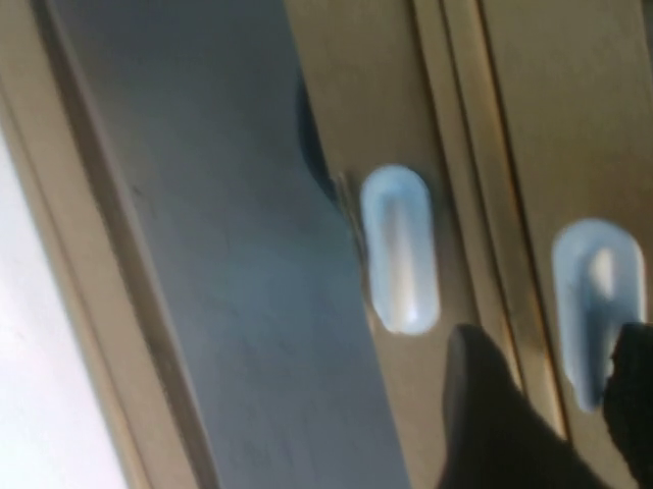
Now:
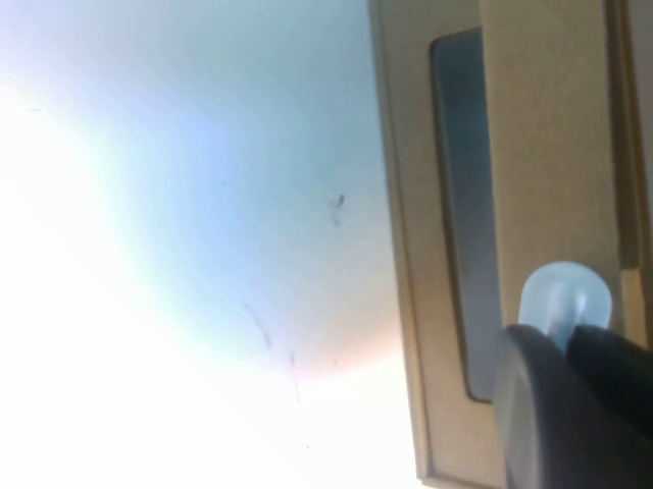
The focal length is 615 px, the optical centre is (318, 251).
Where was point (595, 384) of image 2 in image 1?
on the gripper
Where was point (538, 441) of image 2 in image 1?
on the gripper
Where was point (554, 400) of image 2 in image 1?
on the gripper
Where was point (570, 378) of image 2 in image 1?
on the gripper
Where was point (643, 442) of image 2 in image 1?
on the gripper
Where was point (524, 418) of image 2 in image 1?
on the gripper
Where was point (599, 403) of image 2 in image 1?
on the gripper
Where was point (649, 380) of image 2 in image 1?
on the gripper
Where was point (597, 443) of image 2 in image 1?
on the gripper
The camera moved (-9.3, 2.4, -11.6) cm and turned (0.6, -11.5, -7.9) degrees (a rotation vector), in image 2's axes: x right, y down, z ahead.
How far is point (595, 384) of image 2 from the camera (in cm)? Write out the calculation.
Match in image 1: it moves with the camera, so can't triangulate
Depth ≈ 10.7 cm
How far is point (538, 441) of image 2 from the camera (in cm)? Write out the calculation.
Match in image 1: it moves with the camera, so can't triangulate
Depth ≈ 7.0 cm
